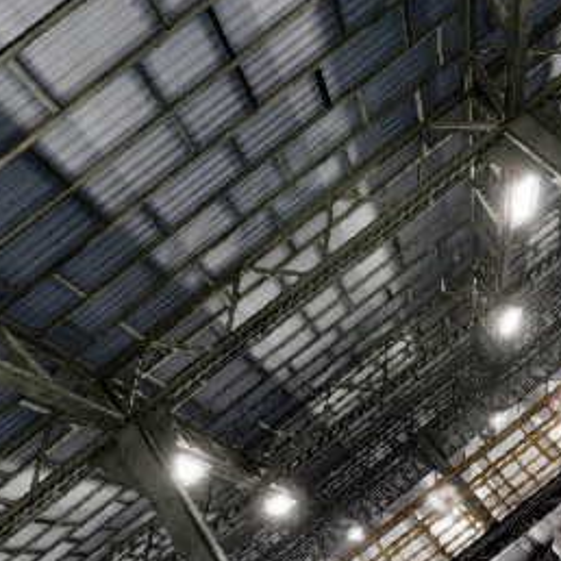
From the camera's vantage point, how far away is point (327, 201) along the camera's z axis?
11.2 meters

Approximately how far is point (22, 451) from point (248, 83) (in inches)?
287

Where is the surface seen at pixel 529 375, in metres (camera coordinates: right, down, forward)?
(12.12, 4.57, 35.10)

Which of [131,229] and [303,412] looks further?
[303,412]

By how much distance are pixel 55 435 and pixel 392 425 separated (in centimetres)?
1614

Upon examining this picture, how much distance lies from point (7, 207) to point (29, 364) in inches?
89.4

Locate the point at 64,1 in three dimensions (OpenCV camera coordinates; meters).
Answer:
(-1.98, -2.55, 6.15)

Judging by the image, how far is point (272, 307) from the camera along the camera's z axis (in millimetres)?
10780

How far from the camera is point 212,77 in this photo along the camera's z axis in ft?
25.8

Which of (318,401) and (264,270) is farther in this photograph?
(318,401)

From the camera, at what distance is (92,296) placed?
9.50 metres

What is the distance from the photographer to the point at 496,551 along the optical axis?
90.2ft

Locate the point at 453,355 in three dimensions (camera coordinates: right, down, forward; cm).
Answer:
(573, 247, 2380)

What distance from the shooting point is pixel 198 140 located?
8.59 m

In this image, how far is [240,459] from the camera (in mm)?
17153

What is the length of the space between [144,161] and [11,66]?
2.29 m

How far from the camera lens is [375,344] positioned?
1807 cm

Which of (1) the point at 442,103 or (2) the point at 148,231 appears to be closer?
(2) the point at 148,231

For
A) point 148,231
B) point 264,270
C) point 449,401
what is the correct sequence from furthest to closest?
point 449,401, point 264,270, point 148,231

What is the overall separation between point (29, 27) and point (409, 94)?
6.14m

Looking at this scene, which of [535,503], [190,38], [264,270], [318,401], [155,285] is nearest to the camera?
[190,38]

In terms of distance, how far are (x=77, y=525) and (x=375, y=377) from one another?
9196 millimetres

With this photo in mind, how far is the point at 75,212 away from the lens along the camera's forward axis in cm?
821
